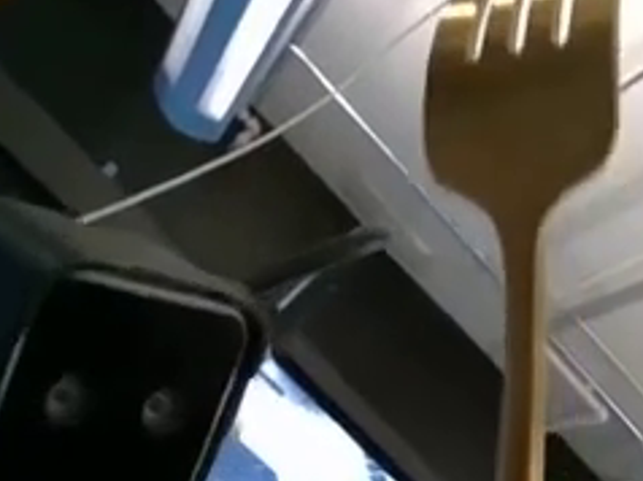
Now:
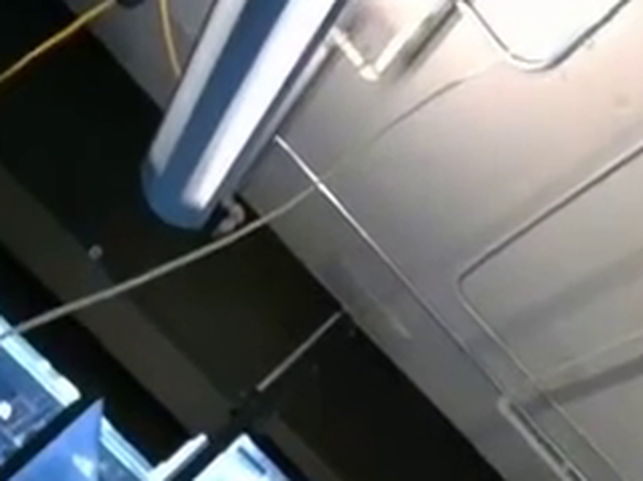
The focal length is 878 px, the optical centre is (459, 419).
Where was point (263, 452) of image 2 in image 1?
[285, 372]
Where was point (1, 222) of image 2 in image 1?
[14, 139]
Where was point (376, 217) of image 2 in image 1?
[395, 129]
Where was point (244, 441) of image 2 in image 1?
[266, 362]
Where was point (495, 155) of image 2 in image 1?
hidden
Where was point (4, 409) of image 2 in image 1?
hidden
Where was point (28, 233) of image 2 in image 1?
[41, 150]
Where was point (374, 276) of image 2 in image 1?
[393, 192]
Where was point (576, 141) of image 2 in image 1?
hidden
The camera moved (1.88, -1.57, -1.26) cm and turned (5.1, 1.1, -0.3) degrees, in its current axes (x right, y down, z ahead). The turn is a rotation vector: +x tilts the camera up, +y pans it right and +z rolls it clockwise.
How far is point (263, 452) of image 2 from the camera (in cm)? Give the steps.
Match in image 1: (285, 372)
Lens distortion: small
With the camera's turn undone = (285, 372) rotated by (-5.1, -1.1, 0.3) degrees = (268, 449)
Disparity in x = 268 − 263 = 5 px, too small to triangulate
Depth by eye ≈ 351.4 cm
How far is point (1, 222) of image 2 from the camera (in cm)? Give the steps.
Match in image 1: (14, 139)
Lens distortion: small
With the camera's turn undone = (14, 139) rotated by (-5.1, -1.1, 0.3) degrees = (5, 218)
Disparity in x = 5 − 1 = 4 px, too small to triangulate
Depth by eye ≈ 321.2 cm
